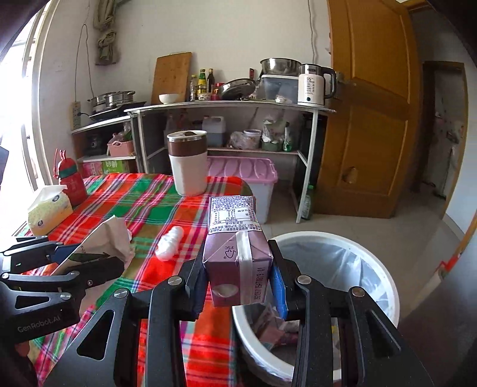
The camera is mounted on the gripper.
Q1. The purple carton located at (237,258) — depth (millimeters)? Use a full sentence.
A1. The range from the camera to the purple carton located at (237,258) is 89 mm.

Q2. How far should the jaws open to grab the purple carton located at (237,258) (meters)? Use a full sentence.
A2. For the purple carton located at (237,258), the width is 0.035 m.

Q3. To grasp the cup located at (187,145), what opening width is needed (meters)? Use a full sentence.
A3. The cup located at (187,145) is approximately 0.077 m in width.

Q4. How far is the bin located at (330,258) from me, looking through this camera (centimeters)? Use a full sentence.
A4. Relative to the camera, the bin located at (330,258) sits at a depth of 28.3 cm.

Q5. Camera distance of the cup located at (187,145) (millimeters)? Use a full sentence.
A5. The depth of the cup located at (187,145) is 342 mm.

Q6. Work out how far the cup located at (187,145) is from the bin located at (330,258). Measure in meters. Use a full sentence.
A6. A string stretched from the cup located at (187,145) to the bin located at (330,258) would measure 0.341 m.

